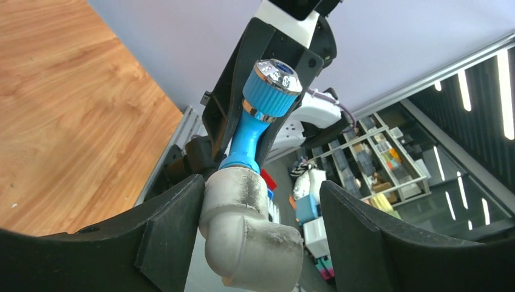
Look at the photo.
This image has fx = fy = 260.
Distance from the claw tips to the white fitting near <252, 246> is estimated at 0.039 m.
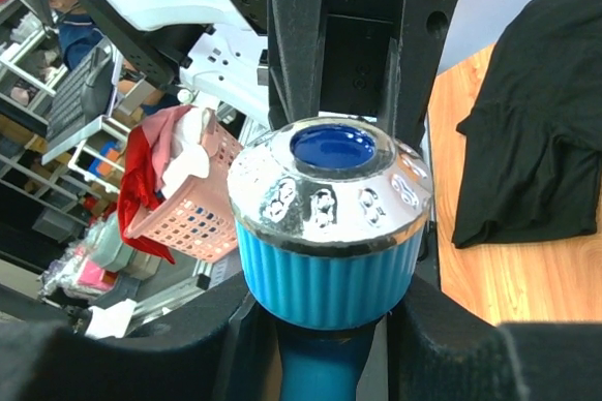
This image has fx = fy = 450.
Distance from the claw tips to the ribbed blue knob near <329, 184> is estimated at 0.075 m.
